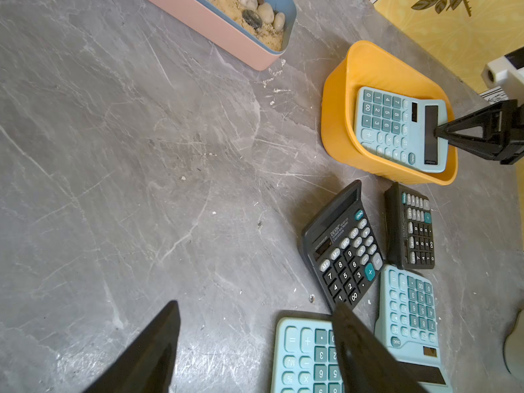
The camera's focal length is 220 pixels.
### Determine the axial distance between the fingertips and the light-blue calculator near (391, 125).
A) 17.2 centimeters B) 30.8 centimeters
B)

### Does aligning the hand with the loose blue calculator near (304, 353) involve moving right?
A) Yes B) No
A)

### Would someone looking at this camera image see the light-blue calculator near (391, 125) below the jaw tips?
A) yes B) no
B)

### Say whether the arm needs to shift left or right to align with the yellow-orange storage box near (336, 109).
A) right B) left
A)

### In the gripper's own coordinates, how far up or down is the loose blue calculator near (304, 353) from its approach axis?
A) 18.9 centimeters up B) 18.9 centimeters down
B)

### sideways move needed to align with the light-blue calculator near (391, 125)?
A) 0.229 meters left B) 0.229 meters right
B)

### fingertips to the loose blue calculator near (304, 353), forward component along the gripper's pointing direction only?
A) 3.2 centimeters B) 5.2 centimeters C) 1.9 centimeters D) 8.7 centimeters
D)

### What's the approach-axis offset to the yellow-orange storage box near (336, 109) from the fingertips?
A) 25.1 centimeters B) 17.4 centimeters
A)

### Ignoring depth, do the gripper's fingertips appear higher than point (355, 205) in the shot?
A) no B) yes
A)

